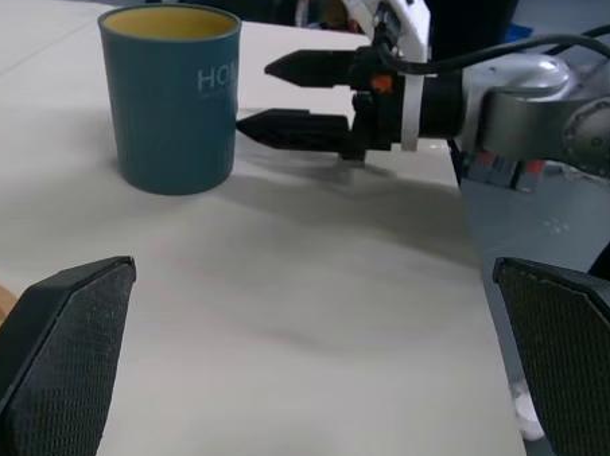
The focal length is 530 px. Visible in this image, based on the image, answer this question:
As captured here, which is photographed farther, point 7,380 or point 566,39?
point 566,39

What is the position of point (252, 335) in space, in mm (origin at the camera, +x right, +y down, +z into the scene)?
(-24, 49, 238)

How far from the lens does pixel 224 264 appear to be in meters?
0.278

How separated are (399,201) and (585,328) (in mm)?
279

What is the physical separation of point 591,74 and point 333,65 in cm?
15.5

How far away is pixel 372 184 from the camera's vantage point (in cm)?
36.6

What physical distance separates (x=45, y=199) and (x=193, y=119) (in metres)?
0.102

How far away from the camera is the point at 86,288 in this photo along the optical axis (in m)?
0.077

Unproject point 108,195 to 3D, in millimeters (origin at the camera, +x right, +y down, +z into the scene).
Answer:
(-120, -20, 318)

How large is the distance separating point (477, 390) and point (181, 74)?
215 mm

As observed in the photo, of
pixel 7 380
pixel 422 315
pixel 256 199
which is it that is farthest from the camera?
pixel 256 199

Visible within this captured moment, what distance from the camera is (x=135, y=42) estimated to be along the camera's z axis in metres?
0.274

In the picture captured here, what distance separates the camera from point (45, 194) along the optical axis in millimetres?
311

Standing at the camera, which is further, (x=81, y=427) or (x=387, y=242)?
(x=387, y=242)

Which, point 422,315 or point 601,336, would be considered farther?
point 422,315

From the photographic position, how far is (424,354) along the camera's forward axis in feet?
0.802

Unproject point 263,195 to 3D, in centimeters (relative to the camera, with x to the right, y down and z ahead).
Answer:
(-2.7, -2.1, 33.9)

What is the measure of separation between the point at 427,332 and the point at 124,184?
0.203 metres

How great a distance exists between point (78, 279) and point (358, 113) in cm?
28.7

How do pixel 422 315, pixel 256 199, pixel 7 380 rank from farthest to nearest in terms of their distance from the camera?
pixel 256 199 > pixel 422 315 > pixel 7 380

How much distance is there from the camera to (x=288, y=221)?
1.047 feet

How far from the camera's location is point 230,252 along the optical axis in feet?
0.944

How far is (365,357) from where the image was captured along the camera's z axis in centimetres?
23.8
